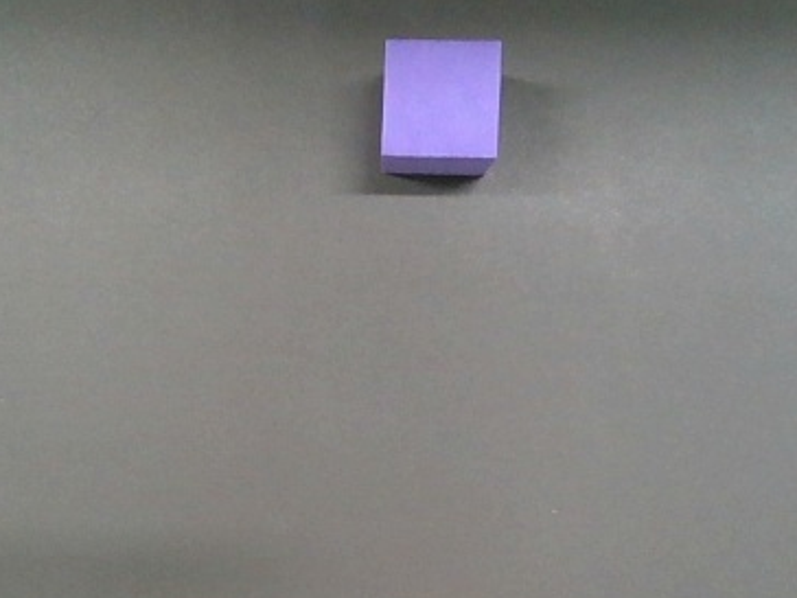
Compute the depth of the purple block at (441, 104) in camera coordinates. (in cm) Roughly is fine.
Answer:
About 44 cm.
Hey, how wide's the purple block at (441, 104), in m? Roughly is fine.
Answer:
About 0.06 m.
